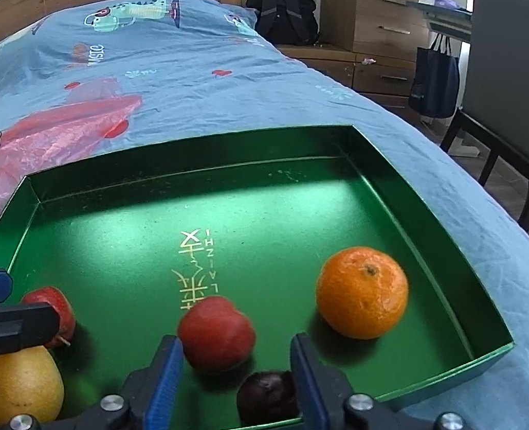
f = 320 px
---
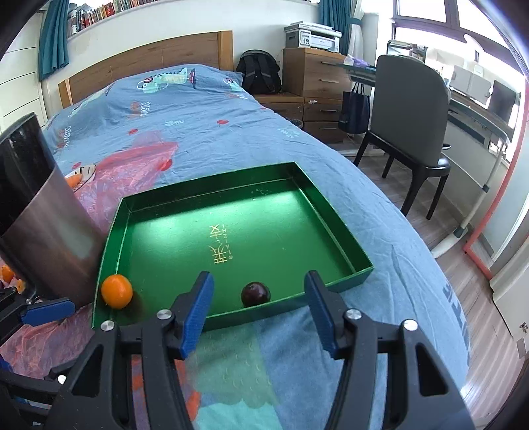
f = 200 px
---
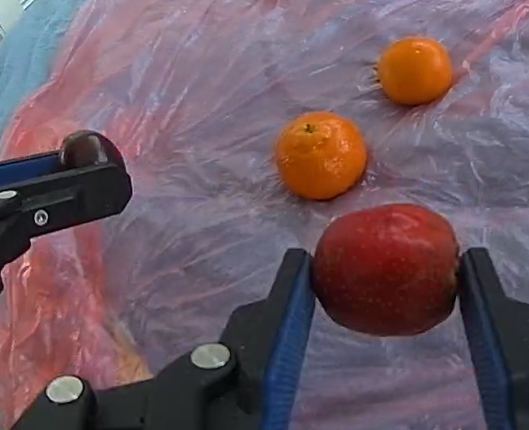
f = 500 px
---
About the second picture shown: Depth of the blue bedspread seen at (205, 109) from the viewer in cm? 75.8
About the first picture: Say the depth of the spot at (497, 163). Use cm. 140.0
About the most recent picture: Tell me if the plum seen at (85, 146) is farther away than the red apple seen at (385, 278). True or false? true
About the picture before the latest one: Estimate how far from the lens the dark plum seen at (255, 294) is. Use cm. 17.8
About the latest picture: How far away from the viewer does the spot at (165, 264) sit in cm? 26.6
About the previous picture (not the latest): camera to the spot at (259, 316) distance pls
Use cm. 17.6
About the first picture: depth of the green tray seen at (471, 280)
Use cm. 14.3
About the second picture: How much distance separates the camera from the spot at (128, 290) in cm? 18.1
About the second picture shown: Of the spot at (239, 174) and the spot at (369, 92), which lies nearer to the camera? spot at (239, 174)
